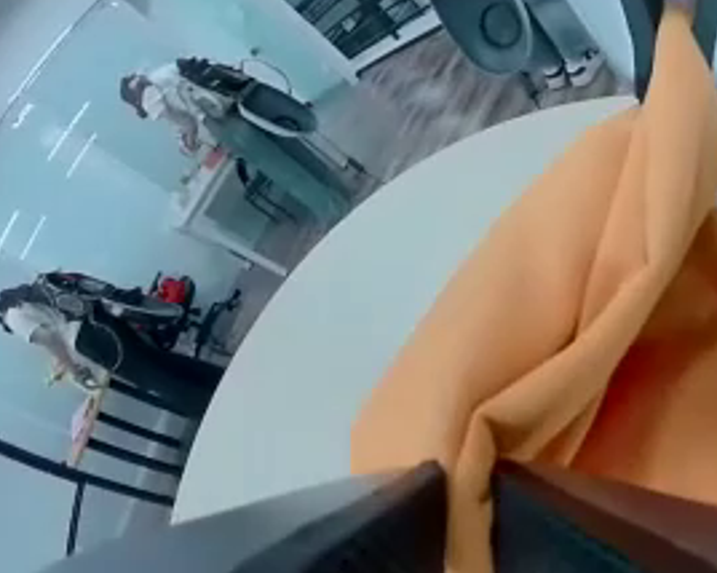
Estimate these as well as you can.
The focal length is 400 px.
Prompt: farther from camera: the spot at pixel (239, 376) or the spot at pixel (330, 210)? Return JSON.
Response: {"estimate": "spot at pixel (330, 210)"}

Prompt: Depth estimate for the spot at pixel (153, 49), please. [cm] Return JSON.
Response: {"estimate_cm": 314}

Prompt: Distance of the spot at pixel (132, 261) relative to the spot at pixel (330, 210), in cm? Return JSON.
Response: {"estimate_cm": 188}

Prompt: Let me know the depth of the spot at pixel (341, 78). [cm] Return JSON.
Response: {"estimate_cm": 394}

